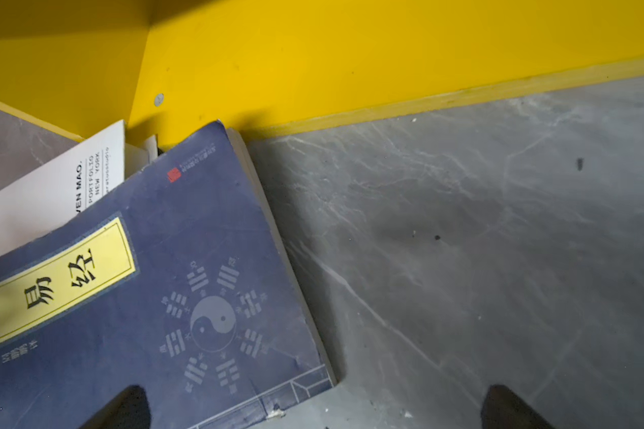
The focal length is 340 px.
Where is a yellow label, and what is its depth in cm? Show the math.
Location: (41, 292)
Edges: (43, 260), (69, 308)
Size in the image = √((69 − 43)² + (308 − 260)²) = 55 px
Real size ≈ 3.1 cm
Depth = focal length × real size / size in the image = 340 × 3.1 / 55 = 19.2 cm
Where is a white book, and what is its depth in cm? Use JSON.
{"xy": [38, 203], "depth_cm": 24.8}
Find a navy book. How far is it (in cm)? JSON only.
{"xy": [153, 296], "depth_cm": 17.5}
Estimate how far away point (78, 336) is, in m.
0.18
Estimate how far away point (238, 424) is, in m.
0.15
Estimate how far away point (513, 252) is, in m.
0.14
